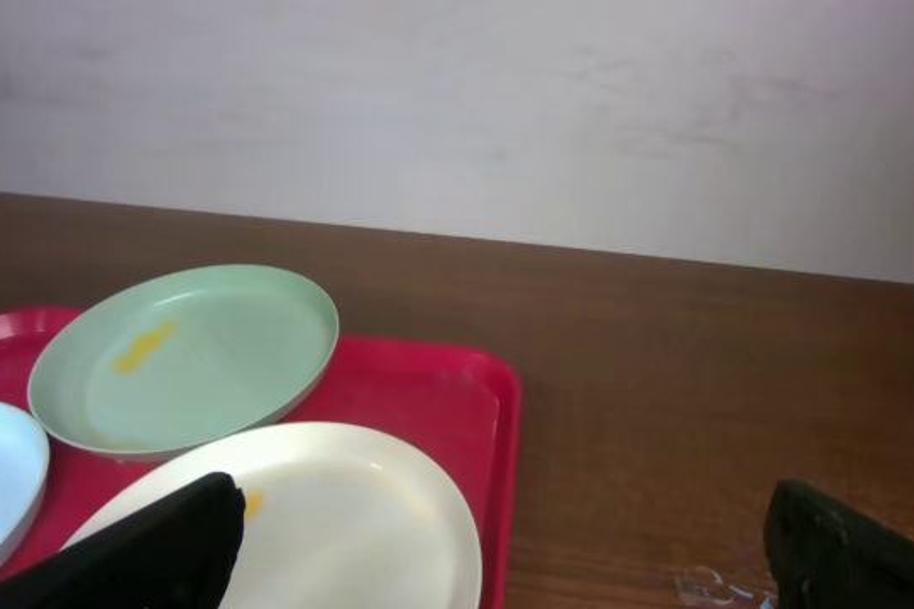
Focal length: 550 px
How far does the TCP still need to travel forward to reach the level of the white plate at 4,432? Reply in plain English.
Looks like 18.0 cm.
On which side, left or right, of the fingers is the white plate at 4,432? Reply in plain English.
Left.
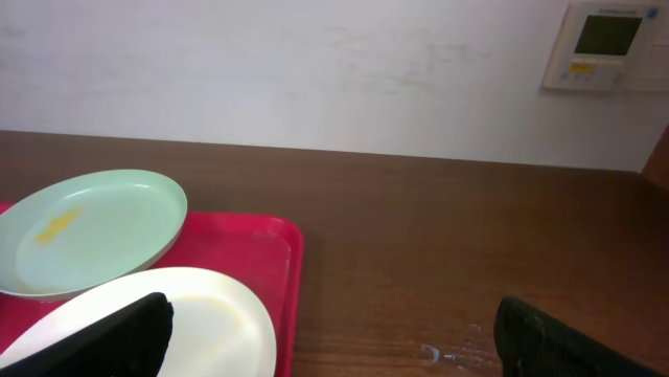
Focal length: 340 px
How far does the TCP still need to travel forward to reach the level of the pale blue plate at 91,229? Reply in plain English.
Looks like 24.5 cm.
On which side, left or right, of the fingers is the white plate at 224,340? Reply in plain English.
Left.
